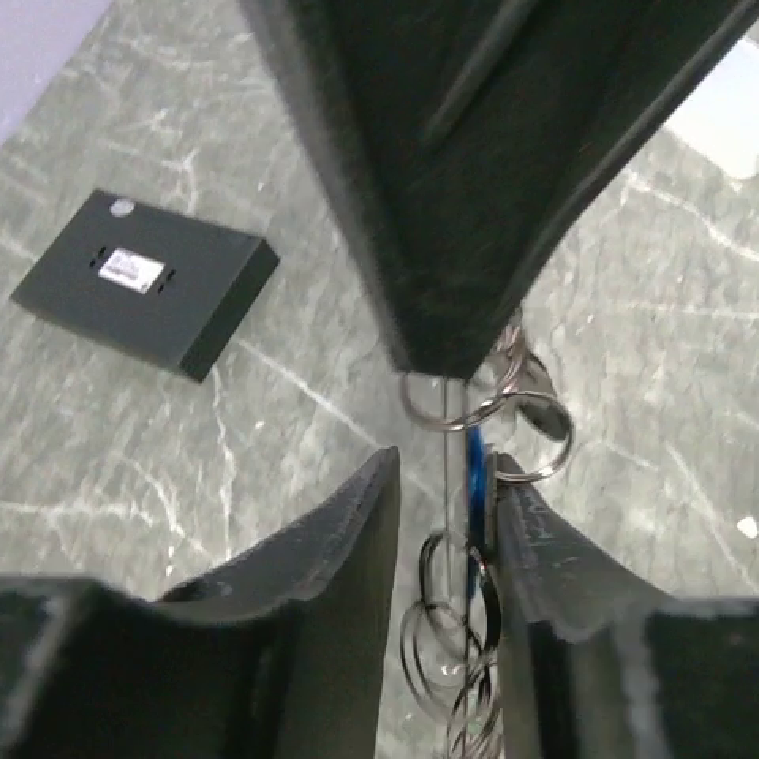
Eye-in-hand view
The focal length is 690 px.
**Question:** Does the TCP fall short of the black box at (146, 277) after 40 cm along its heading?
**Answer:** nope

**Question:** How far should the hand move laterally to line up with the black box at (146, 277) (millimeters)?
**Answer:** The side-to-side move that centers the gripper on the black box at (146, 277) is 210 mm left.

